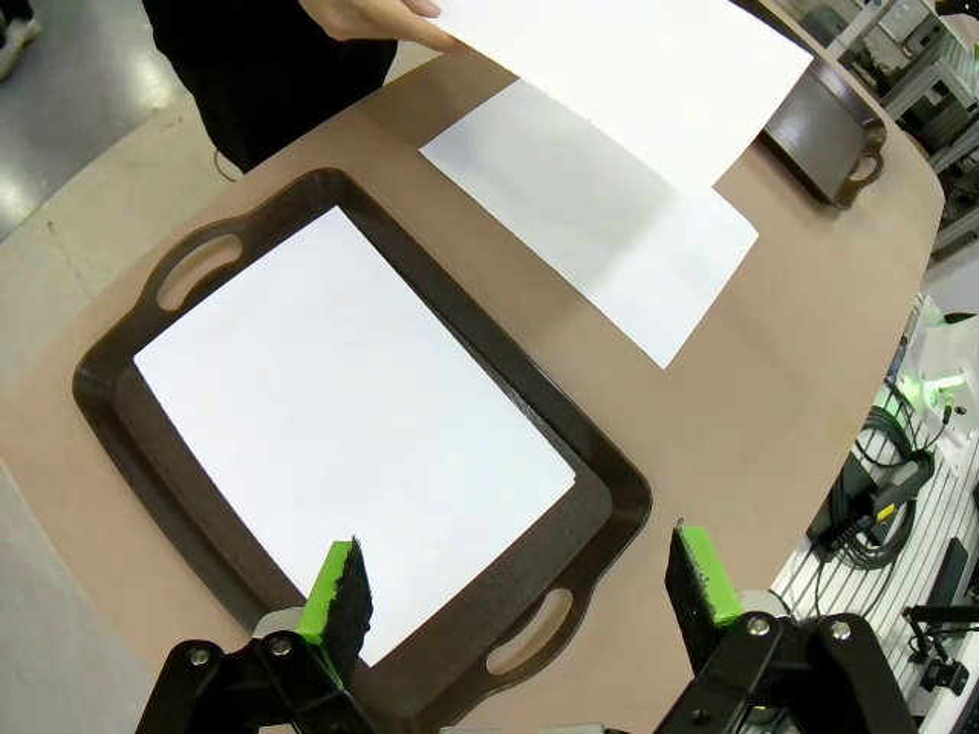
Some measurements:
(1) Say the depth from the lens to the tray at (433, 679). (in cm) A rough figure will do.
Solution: 37 centimetres, roughly.
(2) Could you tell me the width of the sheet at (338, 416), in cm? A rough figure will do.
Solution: roughly 21 centimetres
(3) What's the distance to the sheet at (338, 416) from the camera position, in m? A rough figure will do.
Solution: I'd estimate 0.40 metres.
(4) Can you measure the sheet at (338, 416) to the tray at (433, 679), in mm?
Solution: Just about 212 millimetres.
